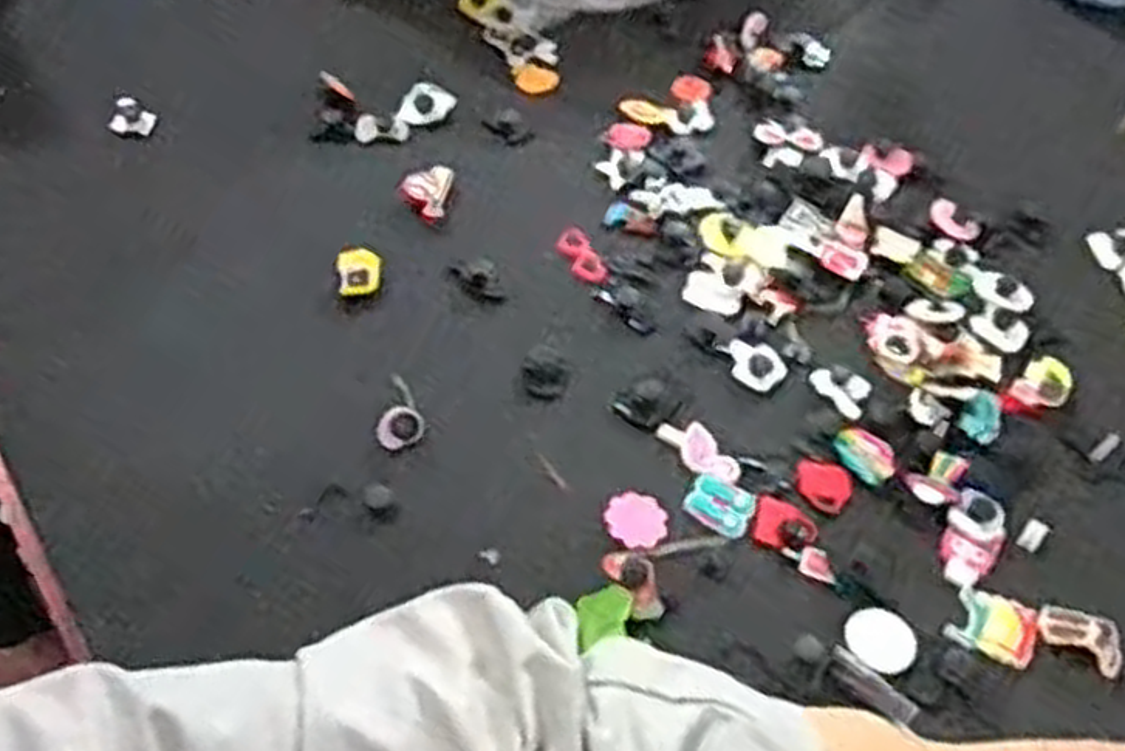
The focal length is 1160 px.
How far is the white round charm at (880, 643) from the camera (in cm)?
44.7
